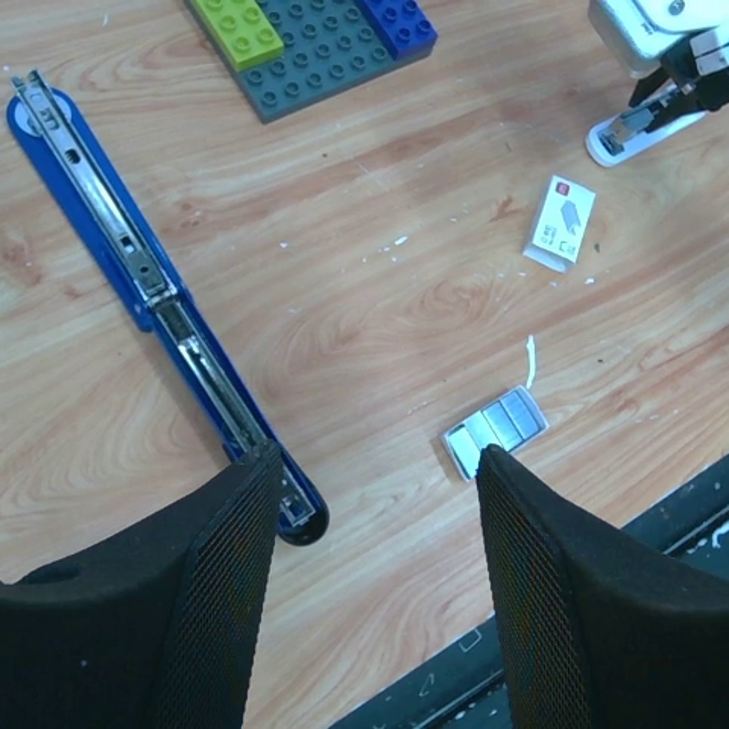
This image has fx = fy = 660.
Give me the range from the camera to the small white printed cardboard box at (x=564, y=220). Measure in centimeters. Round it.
41cm
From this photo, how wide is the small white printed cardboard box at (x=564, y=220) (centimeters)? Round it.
3cm
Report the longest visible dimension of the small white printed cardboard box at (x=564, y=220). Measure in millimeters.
59mm
